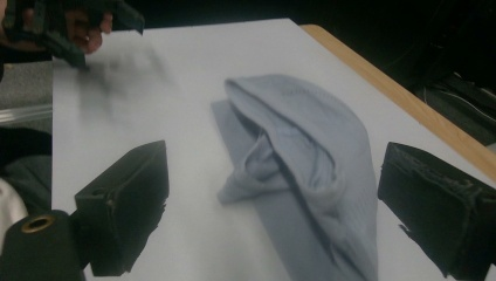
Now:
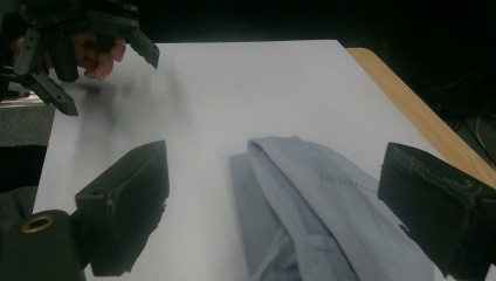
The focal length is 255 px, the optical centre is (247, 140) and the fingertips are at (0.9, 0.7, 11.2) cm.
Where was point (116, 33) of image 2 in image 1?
[104, 7]
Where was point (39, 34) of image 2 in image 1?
[45, 5]
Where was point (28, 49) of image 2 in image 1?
[39, 15]
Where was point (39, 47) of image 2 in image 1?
[46, 15]
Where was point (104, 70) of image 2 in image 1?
[96, 43]
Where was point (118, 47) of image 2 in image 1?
[106, 21]
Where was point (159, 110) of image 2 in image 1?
[146, 78]
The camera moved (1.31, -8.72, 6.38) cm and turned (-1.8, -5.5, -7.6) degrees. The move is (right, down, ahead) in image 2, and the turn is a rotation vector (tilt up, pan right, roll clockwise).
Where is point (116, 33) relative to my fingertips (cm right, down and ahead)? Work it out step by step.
Same point in image 1: (104, 7)
Lens distortion: small
Without the rotation = (104, 7) rotated by (1.8, 5.5, 7.6) degrees = (151, -13)
Shift in y = -13 - 33 = -46 px
Pixels from centre = -13 - 140 = -153 px
Depth = (focal length * move down - pixels from centre * move ahead) / shift = (255 * (-8.72) - (-153) * 6.38) / (-46) = (-2223.6 - (-976.14)) / (-46) = -1247.46 / (-46) = 27.1 cm
Right of the camera = (x - centre x) * depth / focal length = (116 - 247) * 27.1 / 255 = -13.9 cm
Down from the camera = (y - centre y) * depth / focal length = (33 - 140) * 27.1 / 255 = -11.4 cm
From the fingertips = (right, down, depth) - fingertips = (-13.9, -11.4, 27.1) - (0.9, 0.7, 11.2) = (-14.8, -12.1, 15.9) cm
If I closed now, would that point be between the fingertips? no
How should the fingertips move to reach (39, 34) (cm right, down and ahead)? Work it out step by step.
Same point in image 1: (45, 5)
Lens distortion: small
Without the rotation = (45, 5) rotated by (1.8, 5.5, 7.6) degrees = (98, -19)
Shift in x = 98 - 39 = 59 px
Pixels from centre = 98 - 247 = -149 px
Depth = (focal length * move right - pixels from centre * move ahead) / shift = (255 * 1.31 - (-149) * 6.38) / 59 = (334.05 - (-950.62)) / 59 = 1284.67 / 59 = 21.8 cm
Right of the camera: about -18.0 cm
Down from the camera: about -9.1 cm
From the fingertips = (right, down, depth) - fingertips = (-18.0, -9.1, 21.8) - (0.9, 0.7, 11.2) = (-18.9, -9.8, 10.6) cm
If I closed now, would that point be between the fingertips? no
